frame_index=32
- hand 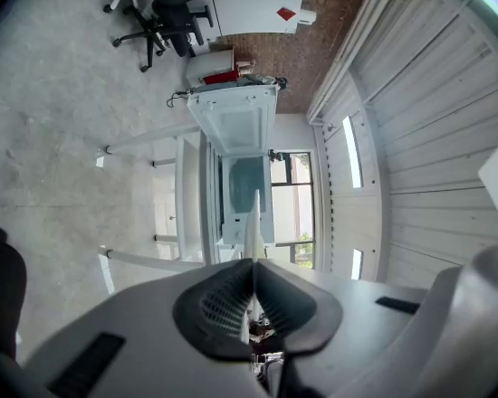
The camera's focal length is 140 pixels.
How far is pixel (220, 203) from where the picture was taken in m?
Approx. 0.59 m

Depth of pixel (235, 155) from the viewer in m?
Approx. 0.57 m

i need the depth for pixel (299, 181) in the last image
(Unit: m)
Approx. 3.24 m

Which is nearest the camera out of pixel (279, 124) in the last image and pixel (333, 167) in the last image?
Pixel (333, 167) in the last image

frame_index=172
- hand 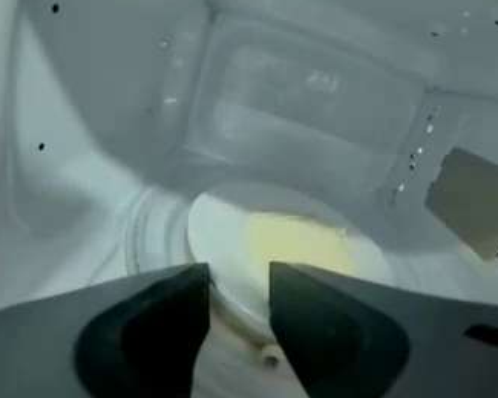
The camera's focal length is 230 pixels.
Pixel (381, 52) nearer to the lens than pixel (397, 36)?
No

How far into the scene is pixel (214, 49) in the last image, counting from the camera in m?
Approx. 0.21 m

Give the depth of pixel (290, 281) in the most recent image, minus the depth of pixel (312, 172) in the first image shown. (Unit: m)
-3.07 m

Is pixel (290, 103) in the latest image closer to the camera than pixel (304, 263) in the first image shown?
Yes

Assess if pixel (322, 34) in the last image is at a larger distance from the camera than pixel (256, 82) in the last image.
No

